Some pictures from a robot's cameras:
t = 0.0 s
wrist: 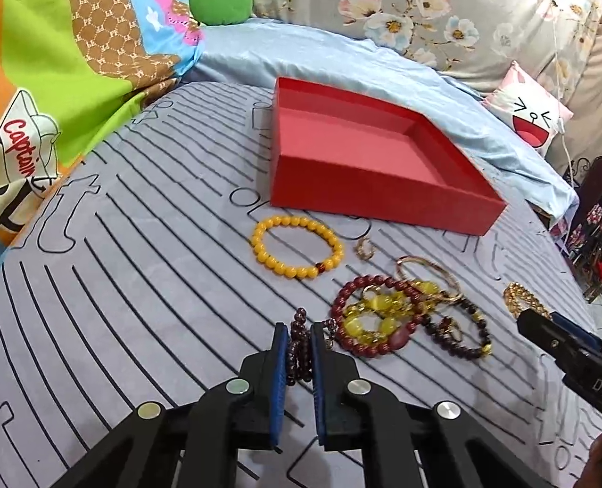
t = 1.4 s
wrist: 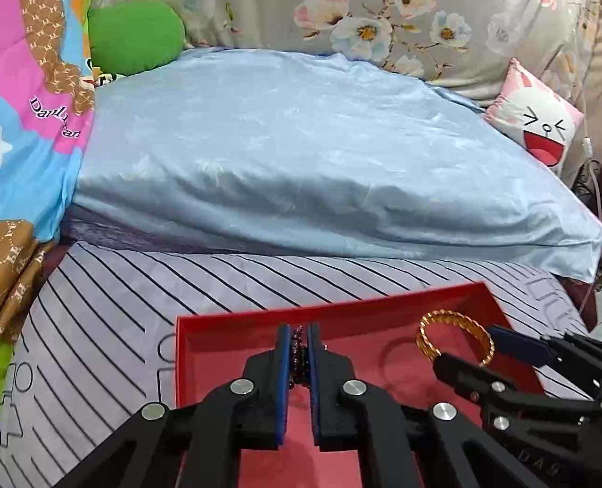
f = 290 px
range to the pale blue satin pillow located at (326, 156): 346 mm
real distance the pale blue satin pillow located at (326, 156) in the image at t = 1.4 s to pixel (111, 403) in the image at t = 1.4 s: 336 mm
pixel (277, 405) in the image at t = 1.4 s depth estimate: 68 mm
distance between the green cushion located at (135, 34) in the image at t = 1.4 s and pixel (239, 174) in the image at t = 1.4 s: 702 mm
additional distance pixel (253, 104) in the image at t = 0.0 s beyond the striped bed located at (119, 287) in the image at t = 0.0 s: 237 mm
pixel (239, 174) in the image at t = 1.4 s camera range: 297 mm
